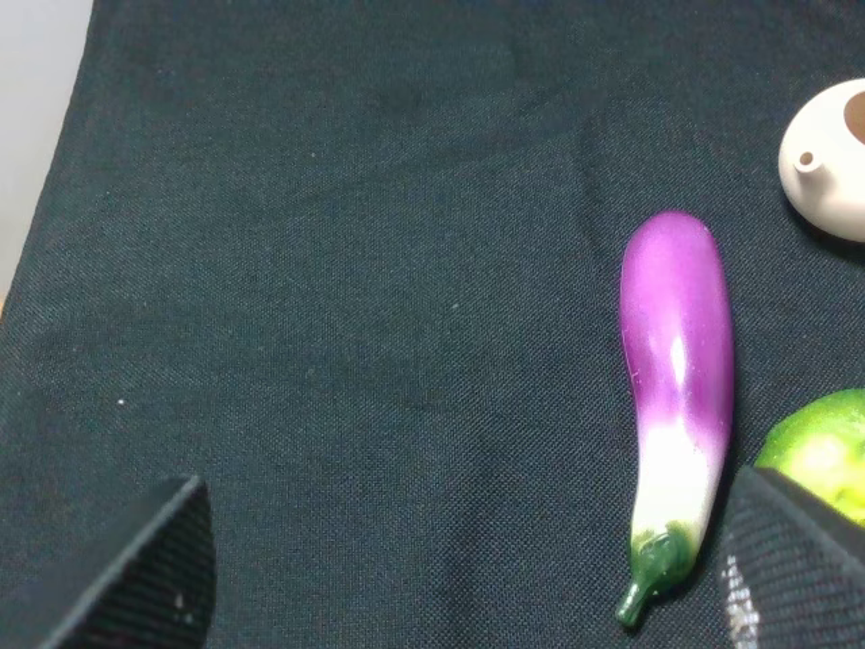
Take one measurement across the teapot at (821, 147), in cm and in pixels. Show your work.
True size ≈ 7.0 cm
Edge pixels: (821, 92), (821, 229)
Size in the image = 229 - 92 = 137 px
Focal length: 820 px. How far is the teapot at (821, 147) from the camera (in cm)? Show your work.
Distance from the camera = focal length × true size / size in the image = 820 × 7.0 / 137 = 41.9 cm
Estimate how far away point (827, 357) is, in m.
0.401
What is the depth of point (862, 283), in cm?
42.4
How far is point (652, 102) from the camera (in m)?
0.494
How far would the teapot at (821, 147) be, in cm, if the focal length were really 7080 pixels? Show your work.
Distance from the camera = focal length × true size / size in the image = 7080 × 7.0 / 137 = 361.8 cm
